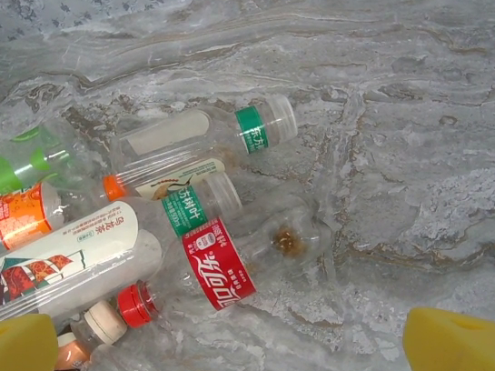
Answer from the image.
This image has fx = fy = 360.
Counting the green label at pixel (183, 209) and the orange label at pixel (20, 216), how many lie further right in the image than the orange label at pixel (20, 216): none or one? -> one
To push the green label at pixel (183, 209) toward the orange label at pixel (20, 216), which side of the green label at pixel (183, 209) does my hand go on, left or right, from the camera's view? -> right
